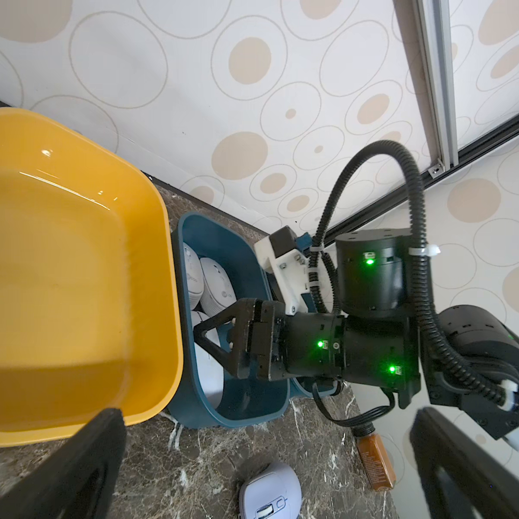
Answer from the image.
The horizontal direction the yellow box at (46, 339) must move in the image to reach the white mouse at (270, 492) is right.
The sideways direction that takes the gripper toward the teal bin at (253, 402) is left.
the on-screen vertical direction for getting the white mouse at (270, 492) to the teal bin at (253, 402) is up
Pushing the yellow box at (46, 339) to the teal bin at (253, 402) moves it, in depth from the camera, farther
